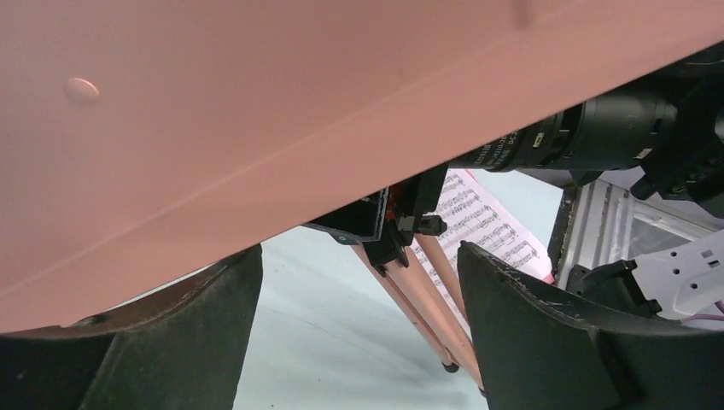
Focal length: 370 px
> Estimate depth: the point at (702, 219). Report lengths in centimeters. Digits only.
62.9
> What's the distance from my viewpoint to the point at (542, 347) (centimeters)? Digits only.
8.0
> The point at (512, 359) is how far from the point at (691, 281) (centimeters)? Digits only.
38.3
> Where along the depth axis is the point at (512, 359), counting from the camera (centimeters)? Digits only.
9.6
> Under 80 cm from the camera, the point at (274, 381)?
yes
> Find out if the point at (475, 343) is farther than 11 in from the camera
no
